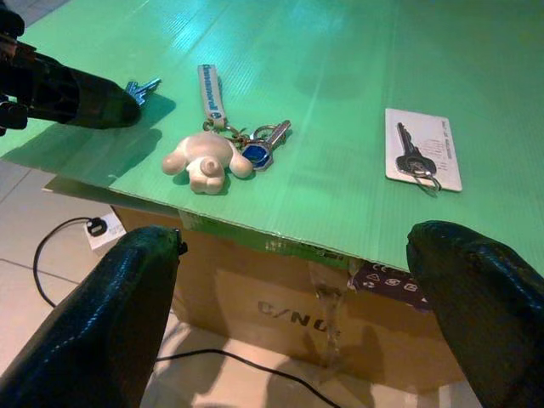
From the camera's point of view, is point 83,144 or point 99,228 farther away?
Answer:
Point 99,228
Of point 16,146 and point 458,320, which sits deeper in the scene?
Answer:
Point 16,146
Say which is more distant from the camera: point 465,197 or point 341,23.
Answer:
Point 341,23
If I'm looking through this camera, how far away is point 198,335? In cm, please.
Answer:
70.8 centimeters
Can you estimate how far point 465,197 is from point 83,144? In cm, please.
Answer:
26.7 centimeters
